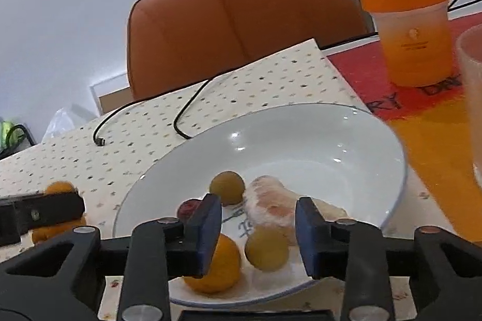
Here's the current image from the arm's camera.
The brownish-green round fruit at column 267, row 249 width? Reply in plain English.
The brownish-green round fruit at column 267, row 249 is roughly 0.025 metres across.

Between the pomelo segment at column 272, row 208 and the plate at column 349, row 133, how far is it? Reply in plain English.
The actual distance between the plate at column 349, row 133 and the pomelo segment at column 272, row 208 is close to 0.089 metres.

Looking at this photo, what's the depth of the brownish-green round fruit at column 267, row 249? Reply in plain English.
The picture puts the brownish-green round fruit at column 267, row 249 at a depth of 0.206 metres.

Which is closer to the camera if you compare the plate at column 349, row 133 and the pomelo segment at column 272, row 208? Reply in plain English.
Checking the plate at column 349, row 133 against the pomelo segment at column 272, row 208, the one with less depth is the pomelo segment.

